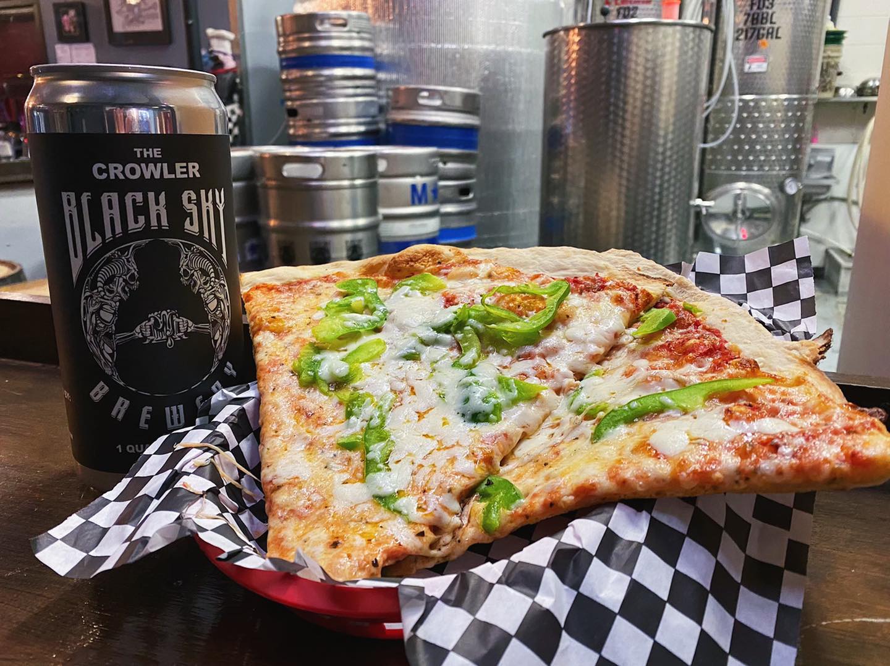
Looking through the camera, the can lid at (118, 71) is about 47.0 cm away.
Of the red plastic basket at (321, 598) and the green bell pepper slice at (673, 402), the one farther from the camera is the green bell pepper slice.
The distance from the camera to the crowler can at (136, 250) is 49.5 cm.
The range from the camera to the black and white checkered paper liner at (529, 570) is 40.0 cm.
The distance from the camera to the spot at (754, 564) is 44.0 cm.
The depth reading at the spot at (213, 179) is 50.9 cm.
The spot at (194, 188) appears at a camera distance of 50.2 cm.
